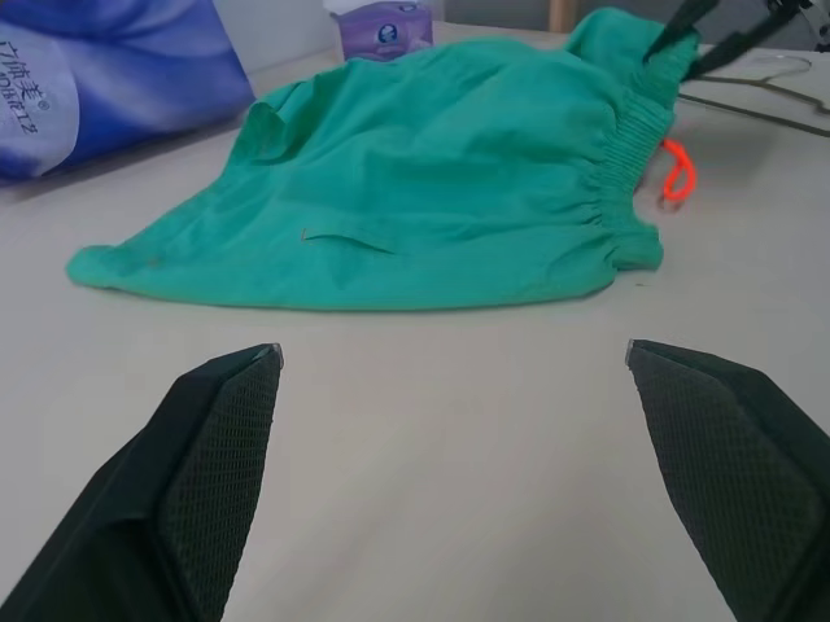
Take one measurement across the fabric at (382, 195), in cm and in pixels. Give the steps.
Real size ≈ 37.0 cm
Edge pixels: (73, 258), (660, 139)
Apparent size = √((660 − 73)² + (258 − 139)²) = 599 px
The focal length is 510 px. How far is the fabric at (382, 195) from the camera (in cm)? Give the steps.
Depth = focal length × real size / apparent size = 510 × 37.0 / 599 = 31.5 cm
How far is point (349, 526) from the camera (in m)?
0.171
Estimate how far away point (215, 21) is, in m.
0.453
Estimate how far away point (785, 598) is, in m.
0.061
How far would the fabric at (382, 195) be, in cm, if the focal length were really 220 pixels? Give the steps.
Depth = focal length × real size / apparent size = 220 × 37.0 / 599 = 13.6 cm
